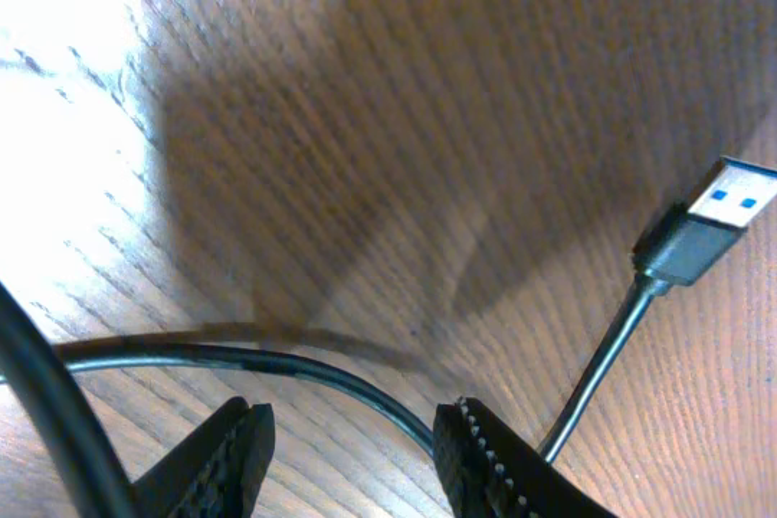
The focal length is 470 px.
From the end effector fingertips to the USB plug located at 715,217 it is 0.10 m.
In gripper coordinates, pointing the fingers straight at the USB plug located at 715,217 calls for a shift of 0.08 m right and 0.03 m up.
